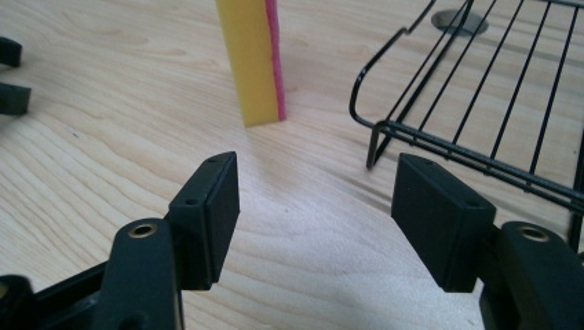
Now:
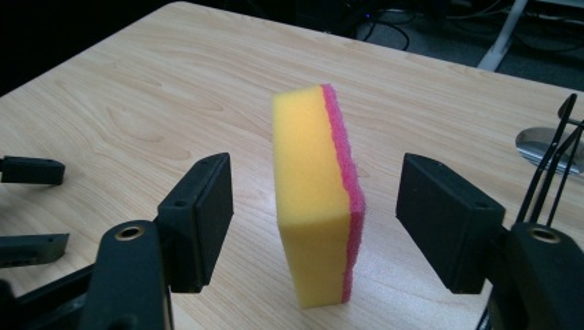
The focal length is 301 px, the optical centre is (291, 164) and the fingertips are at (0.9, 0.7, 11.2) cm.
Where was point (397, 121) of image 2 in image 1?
[334, 10]
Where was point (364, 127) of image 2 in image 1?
[306, 15]
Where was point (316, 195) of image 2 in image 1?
out of view
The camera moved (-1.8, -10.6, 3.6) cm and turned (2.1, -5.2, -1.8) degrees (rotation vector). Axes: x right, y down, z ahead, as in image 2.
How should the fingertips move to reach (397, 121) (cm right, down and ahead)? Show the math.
In image 1: (334, 10)
Lens distortion: small
With the camera's turn undone = (334, 10) rotated by (-2.1, 5.2, 1.8) degrees = (366, 23)
Parallax in y = 23 - 121 = -98 px
Pixels from centre = 23 - 164 = -141 px
Depth = (focal length * move down - pixels from centre * move ahead) / parallax = (301 * (-10.6) - (-141) * 3.6) / (-98) = (-3190.6 - (-507.6)) / (-98) = -2683 / (-98) = 27.4 cm
Right of the camera = (x - centre x) * depth / focal length = (397 - 291) * 27.4 / 301 = 9.6 cm
Down from the camera = (y - centre y) * depth / focal length = (121 - 164) * 27.4 / 301 = -3.9 cm
Offset = (right, down, depth) - fingertips = (9.6, -3.9, 27.4) - (0.9, 0.7, 11.2) = (8.7, -4.6, 16.2) cm
Between the fingers? no
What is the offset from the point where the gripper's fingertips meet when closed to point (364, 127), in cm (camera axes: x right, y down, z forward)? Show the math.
In image 1: (306, 15)
Lens distortion: small
With the camera's turn undone = (306, 15) rotated by (-2.1, 5.2, 1.8) degrees = (338, 28)
Parallax in y = 28 - 127 = -99 px
Pixels from centre = 28 - 164 = -136 px
Depth = (focal length * move down - pixels from centre * move ahead) / parallax = (301 * (-10.6) - (-136) * 3.6) / (-99) = (-3190.6 - (-489.6)) / (-99) = -2701 / (-99) = 27.3 cm
Right of the camera = (x - centre x) * depth / focal length = (364 - 291) * 27.3 / 301 = 6.6 cm
Down from the camera = (y - centre y) * depth / focal length = (127 - 164) * 27.3 / 301 = -3.4 cm
Offset = (right, down, depth) - fingertips = (6.6, -3.4, 27.3) - (0.9, 0.7, 11.2) = (5.7, -4.1, 16.1) cm
Between the fingers? no
